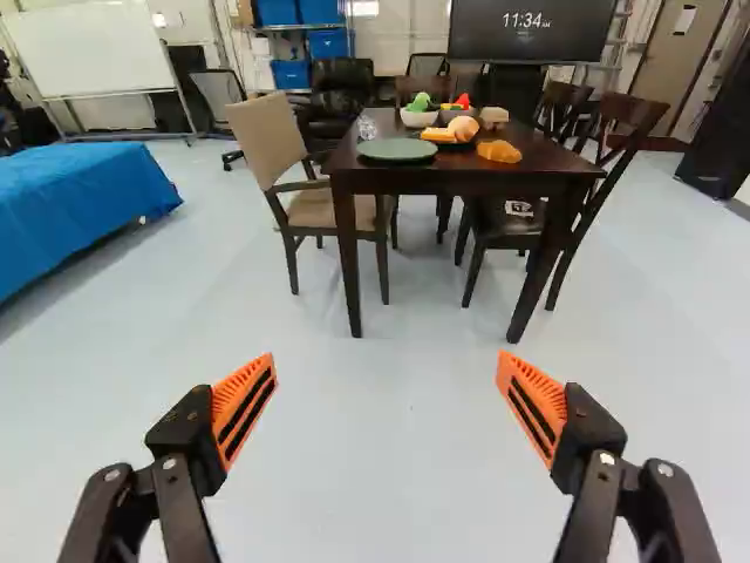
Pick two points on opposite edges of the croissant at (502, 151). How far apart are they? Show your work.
Physical size ≈ 11.8 cm
Edges: (476, 151), (519, 151)
Size in pixels = 519 − 476 = 43 px
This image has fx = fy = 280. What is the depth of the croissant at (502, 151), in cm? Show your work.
Depth = focal length × physical size ÷ size in pixels = 280 × 11.8 ÷ 43 = 76.8 cm
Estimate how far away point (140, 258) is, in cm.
167.3
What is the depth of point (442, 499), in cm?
76.0
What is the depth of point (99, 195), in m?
1.60
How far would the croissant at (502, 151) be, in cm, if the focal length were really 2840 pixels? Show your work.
Depth = focal length × physical size ÷ size in pixels = 2840 × 11.8 ÷ 43 = 779.3 cm
